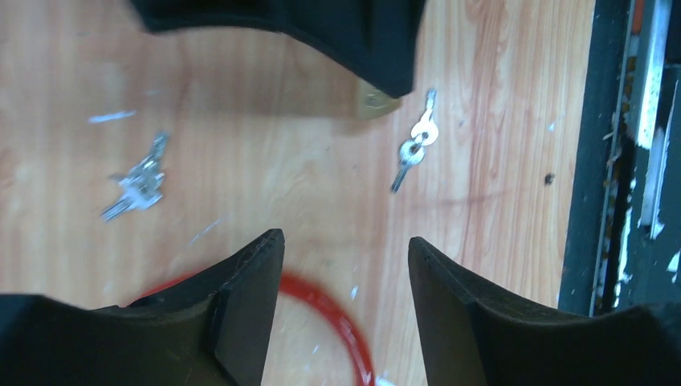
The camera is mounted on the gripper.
(1) gripper has to go left to reach the key at pixel (412, 152)? Answer yes or no.
Solution: No
(2) In the approach direction, what's the distance between the fingertips and the key at pixel (412, 152), in mm?
Solution: Still 80 millimetres.
